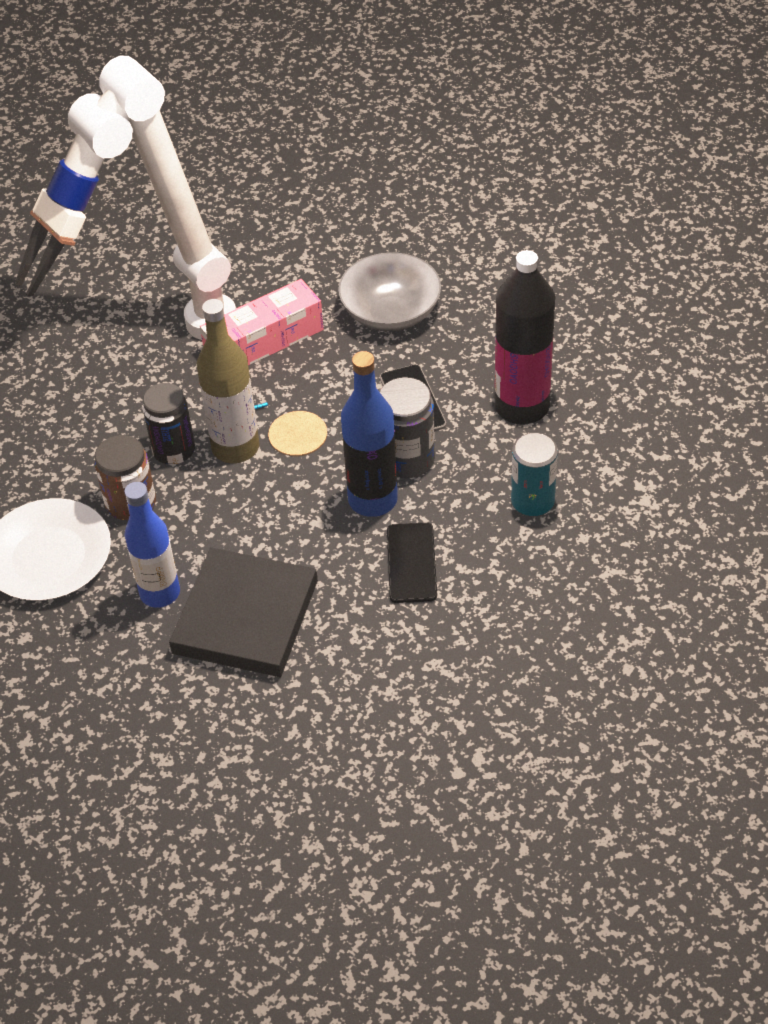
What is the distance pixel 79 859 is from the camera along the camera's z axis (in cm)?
223.2

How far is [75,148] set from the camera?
2.44 m

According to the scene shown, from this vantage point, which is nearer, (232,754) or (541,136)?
(232,754)

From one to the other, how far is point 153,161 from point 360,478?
56.1 cm

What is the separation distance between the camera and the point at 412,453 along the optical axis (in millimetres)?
2572

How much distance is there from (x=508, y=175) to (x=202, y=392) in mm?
826

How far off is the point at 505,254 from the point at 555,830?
1111 millimetres

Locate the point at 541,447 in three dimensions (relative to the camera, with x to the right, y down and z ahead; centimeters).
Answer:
(23.0, -9.4, 249.0)

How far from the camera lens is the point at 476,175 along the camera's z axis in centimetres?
306.9

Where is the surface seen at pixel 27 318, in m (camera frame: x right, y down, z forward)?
(-0.603, -0.327, 2.881)

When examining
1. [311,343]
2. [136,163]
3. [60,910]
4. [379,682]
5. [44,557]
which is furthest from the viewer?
[136,163]

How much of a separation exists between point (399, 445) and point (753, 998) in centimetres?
94.6

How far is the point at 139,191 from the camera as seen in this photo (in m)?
3.08

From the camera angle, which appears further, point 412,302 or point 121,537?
point 412,302

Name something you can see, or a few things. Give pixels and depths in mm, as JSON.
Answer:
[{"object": "bottle", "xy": [150, 550], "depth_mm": 2383}]

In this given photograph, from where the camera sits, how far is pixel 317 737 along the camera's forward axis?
2335 mm

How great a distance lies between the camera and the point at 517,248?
2.94 m

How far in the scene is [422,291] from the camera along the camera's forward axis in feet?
9.38
